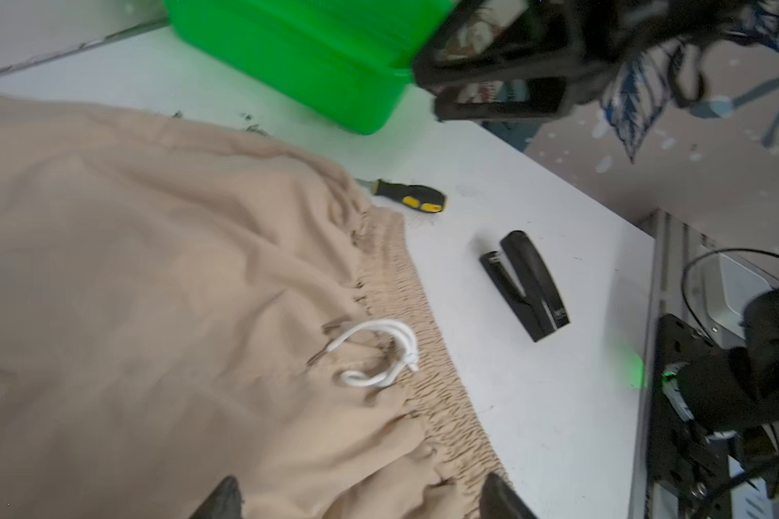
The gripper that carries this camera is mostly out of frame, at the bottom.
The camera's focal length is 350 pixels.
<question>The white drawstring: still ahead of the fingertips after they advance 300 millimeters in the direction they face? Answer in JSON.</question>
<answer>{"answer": false}</answer>
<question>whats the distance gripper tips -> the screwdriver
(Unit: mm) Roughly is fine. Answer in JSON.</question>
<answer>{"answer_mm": 335}</answer>
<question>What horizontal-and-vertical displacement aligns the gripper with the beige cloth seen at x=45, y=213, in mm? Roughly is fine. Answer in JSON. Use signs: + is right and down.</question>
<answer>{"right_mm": -261, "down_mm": -13}</answer>
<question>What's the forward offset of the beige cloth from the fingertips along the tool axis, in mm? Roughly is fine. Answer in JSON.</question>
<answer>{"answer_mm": 229}</answer>
